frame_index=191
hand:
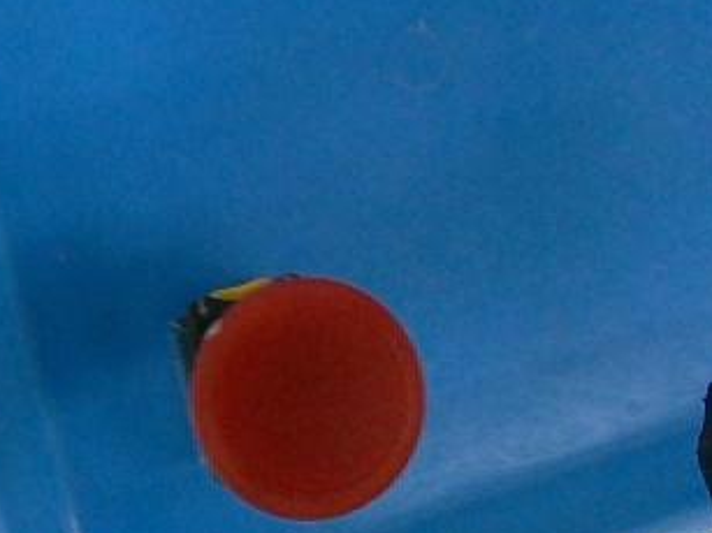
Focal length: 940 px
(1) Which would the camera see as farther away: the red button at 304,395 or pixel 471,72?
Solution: pixel 471,72
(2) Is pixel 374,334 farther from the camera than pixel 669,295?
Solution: Nope
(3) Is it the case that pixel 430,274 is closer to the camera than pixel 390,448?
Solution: Nope
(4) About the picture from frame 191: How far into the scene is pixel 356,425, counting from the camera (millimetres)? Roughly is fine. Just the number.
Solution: 152
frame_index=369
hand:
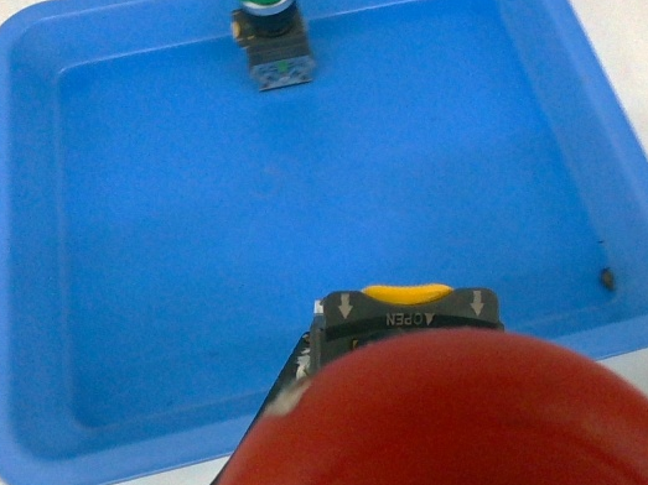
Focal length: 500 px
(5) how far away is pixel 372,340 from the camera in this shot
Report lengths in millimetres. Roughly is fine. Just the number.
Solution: 90
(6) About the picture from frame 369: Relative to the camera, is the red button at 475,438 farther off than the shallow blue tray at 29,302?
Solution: Nope
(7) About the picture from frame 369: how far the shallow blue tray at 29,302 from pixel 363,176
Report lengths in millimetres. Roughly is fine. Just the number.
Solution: 176
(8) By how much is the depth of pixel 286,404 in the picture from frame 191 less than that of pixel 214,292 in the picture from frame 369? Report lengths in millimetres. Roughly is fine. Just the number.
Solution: 106
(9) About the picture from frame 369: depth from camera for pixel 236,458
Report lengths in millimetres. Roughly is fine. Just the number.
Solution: 69
